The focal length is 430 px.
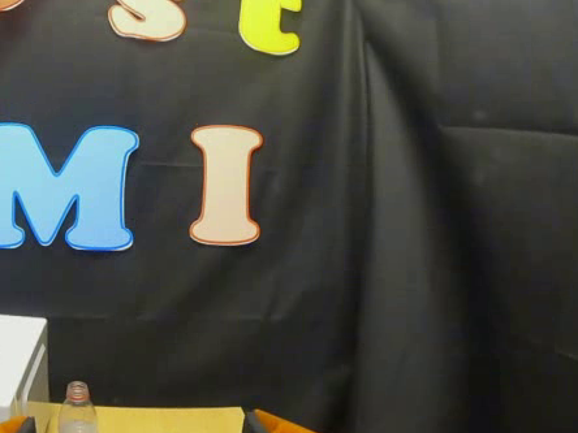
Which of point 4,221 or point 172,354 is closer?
point 4,221

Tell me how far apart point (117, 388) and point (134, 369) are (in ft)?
0.216

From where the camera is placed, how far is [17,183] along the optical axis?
0.708 m

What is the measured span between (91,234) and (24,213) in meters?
0.153

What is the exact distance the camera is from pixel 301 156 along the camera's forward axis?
0.981 metres

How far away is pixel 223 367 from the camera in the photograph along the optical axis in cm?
90.8

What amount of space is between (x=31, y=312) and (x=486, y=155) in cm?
97.6

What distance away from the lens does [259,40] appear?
93.9 cm

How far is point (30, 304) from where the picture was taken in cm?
72.7

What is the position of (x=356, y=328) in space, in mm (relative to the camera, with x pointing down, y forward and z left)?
(283, 937, -169)

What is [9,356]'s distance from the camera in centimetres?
43.2

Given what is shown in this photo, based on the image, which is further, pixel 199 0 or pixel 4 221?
pixel 199 0

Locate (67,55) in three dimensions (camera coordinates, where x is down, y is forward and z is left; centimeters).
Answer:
(-41.0, 74.1, 43.8)

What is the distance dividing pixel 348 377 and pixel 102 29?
1125mm

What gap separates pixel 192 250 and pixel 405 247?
1.500 feet

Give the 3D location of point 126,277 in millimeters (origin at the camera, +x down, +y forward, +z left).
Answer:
(147, 818, 337)

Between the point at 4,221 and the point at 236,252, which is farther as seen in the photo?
the point at 236,252

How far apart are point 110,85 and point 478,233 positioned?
79.9 cm

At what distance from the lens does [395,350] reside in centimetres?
81.7

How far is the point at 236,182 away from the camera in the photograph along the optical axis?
91.8 centimetres

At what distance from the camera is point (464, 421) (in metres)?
0.667
